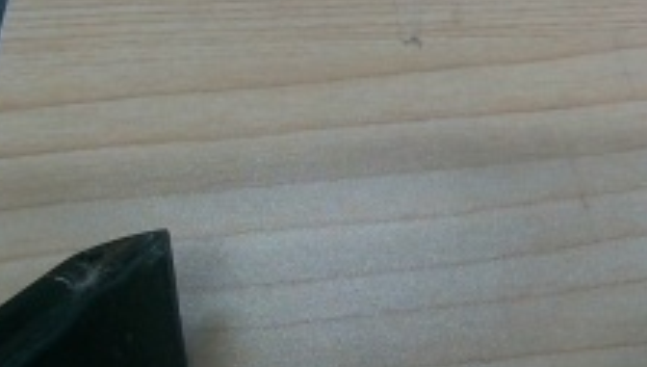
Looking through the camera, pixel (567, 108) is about 11 cm away.
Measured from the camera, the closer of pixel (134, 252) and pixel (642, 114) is pixel (134, 252).
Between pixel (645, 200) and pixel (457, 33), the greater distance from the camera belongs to pixel (457, 33).
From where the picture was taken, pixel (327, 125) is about 12 cm away.
